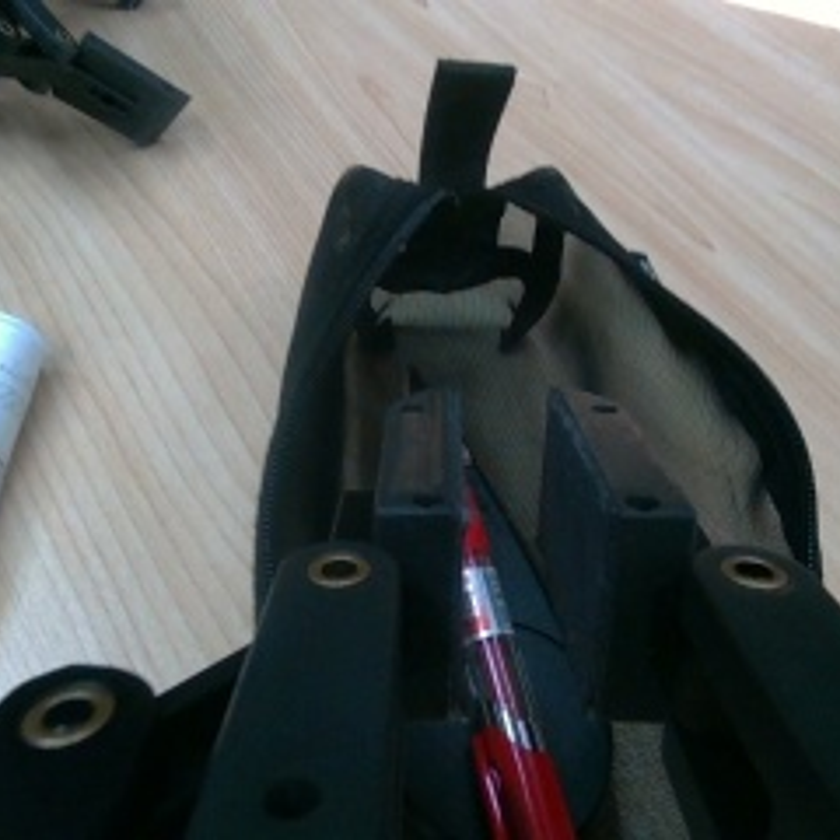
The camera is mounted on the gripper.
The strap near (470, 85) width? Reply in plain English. About 16 mm across.
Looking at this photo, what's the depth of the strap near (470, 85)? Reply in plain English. Close to 173 mm.
